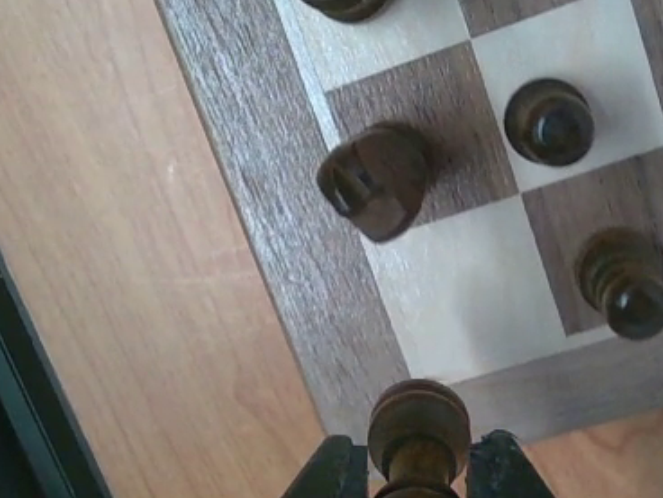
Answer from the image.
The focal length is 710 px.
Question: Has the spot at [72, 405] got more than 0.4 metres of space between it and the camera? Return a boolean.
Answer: False

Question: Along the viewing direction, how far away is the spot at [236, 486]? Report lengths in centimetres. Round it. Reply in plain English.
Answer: In camera coordinates, the spot at [236, 486] has a depth of 19 centimetres.

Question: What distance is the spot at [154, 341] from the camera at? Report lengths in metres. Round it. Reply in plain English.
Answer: The spot at [154, 341] is at a depth of 0.19 metres.

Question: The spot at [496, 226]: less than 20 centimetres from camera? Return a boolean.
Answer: True

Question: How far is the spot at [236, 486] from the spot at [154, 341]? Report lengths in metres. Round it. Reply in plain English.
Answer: Taking depth into account, the spot at [236, 486] and the spot at [154, 341] are 0.04 metres apart.

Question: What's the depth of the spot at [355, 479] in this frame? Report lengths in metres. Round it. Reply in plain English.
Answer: The z-distance from the camera to the spot at [355, 479] is 0.08 metres.

